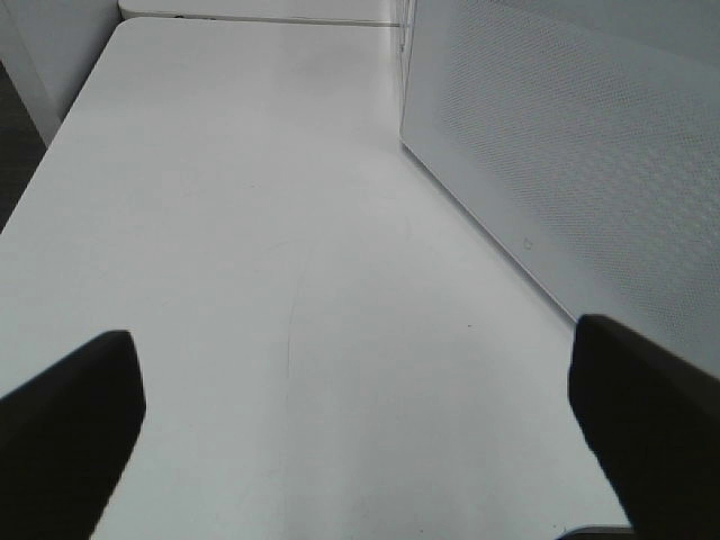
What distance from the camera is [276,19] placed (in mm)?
698

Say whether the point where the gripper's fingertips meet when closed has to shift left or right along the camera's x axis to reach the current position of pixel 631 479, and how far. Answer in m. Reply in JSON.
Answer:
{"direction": "right", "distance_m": 0.050}

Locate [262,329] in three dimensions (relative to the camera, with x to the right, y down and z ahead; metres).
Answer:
(-0.071, 0.063, 0.417)

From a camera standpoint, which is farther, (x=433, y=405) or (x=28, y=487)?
(x=433, y=405)

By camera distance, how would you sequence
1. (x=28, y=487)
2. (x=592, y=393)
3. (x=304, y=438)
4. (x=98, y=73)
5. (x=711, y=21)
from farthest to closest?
(x=98, y=73), (x=304, y=438), (x=711, y=21), (x=592, y=393), (x=28, y=487)

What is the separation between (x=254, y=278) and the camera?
0.447 m

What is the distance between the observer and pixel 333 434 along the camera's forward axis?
0.368 m

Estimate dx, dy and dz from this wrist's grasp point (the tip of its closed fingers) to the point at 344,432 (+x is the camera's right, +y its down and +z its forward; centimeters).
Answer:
(-0.9, 9.2, 24.8)

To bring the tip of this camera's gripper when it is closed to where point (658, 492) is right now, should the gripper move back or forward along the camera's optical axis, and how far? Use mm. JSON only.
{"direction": "back", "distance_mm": 27}

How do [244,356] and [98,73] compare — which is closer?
[244,356]

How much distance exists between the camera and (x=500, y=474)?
355 millimetres

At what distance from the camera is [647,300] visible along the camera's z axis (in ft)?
1.154

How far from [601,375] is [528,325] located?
0.328 m

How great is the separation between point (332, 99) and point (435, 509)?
41.8 centimetres

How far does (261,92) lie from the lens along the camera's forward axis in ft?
1.985

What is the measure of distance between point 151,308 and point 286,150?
20.6cm

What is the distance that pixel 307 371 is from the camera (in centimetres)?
39.6

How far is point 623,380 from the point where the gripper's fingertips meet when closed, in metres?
0.052

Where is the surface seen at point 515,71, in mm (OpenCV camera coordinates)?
(106, -117, 376)

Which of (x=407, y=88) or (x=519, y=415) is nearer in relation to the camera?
(x=519, y=415)

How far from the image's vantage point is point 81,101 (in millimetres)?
586

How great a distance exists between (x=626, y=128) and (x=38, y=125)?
55.8 cm

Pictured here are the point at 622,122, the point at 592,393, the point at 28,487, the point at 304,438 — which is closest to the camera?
the point at 28,487

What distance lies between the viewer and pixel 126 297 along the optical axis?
0.432 metres

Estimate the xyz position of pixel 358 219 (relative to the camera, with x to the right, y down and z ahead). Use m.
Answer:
(0.000, -0.023, 0.490)

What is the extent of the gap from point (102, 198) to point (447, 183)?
1.013ft

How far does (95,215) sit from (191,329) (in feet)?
0.504
